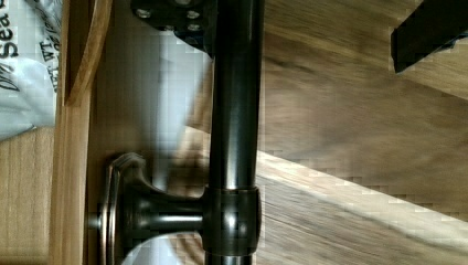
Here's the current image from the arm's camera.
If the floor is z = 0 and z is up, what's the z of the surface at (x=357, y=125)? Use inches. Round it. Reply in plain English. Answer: Its height is 0 in.
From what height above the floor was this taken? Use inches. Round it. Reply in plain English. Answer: It's 8 in up.
